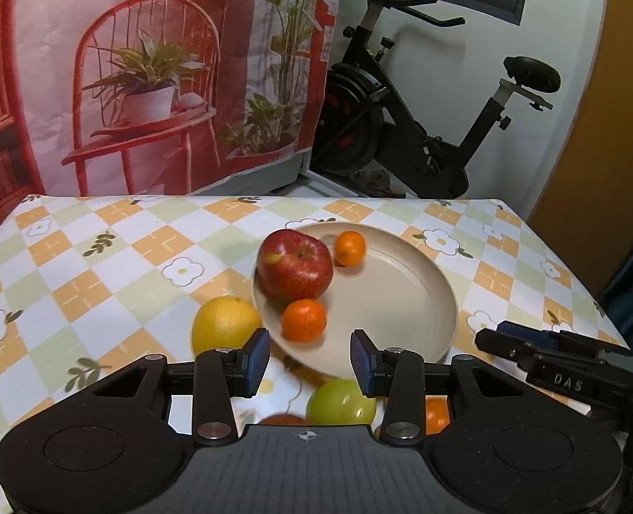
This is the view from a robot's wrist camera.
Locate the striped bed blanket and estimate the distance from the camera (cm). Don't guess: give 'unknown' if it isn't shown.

unknown

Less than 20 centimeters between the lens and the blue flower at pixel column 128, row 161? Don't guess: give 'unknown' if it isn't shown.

unknown

